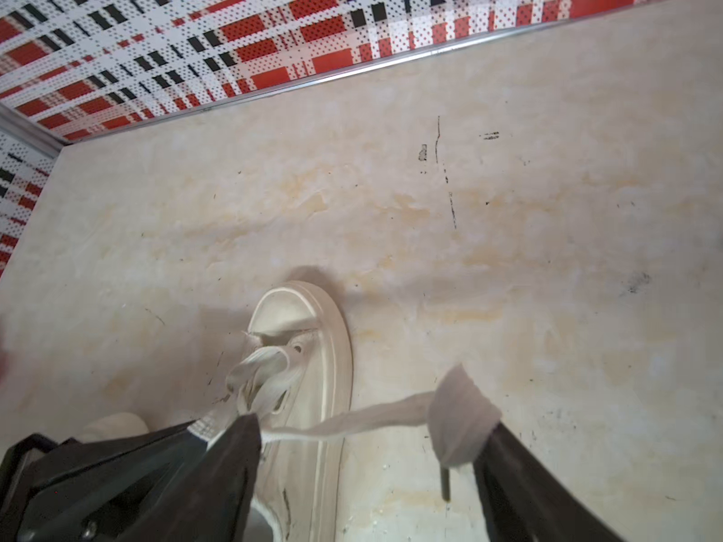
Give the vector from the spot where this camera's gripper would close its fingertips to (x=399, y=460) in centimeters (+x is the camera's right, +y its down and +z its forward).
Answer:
(3.2, 10.2, 16.5)

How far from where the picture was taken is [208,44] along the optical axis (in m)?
0.470

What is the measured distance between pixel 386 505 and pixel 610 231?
294mm

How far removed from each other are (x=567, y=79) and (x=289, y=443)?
0.445 m

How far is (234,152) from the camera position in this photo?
0.461m

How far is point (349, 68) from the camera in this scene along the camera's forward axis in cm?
47.1

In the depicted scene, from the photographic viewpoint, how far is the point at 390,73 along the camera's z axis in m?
0.422

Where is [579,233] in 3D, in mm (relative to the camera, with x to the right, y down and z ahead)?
(200, -32, 278)

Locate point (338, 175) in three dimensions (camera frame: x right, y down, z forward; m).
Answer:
(-0.029, -0.114, 0.386)

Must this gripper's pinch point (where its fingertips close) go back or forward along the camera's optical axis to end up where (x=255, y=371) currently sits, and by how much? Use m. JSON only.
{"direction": "forward", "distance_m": 0.150}

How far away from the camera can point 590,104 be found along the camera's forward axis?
0.318 meters

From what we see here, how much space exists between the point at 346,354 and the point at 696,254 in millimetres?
304

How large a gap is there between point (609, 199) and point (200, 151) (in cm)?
54.4

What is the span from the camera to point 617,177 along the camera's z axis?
0.285 meters

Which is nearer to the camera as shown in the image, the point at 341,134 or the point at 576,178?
the point at 576,178

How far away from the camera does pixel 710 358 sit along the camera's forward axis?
224mm

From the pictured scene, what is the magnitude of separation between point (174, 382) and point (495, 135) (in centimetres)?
45.2

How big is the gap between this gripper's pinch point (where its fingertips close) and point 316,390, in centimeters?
17.4

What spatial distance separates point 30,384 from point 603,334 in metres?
0.683

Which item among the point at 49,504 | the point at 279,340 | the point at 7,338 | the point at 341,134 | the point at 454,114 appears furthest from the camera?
the point at 7,338

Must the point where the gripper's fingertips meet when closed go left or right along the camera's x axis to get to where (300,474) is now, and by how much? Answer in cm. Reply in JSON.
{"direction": "left", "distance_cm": 4.7}

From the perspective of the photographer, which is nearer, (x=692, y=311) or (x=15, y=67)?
(x=692, y=311)

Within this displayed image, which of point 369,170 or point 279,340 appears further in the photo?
point 369,170

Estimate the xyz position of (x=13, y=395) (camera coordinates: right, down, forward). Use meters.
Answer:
(-0.482, 0.161, 0.421)

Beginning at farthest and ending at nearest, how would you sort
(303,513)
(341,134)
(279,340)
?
(341,134) → (279,340) → (303,513)

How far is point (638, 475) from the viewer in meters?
0.215

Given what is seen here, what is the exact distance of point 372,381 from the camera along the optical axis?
289mm
